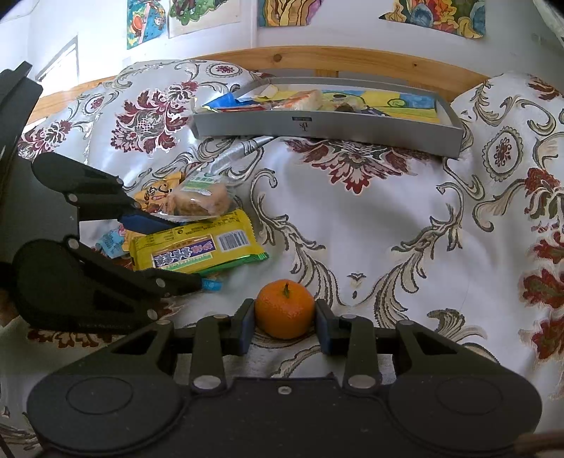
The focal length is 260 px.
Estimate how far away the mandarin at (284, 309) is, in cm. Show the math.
Real size: about 3.2 cm
Opposite edges: (284, 279), (284, 339)
Size in the image = 339 - 279 = 60 px
Distance = focal length * real size / size in the image = 260 * 3.2 / 60 = 13.9 cm
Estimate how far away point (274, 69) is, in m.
0.480
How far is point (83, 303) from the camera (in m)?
0.095
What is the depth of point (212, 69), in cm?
42.4
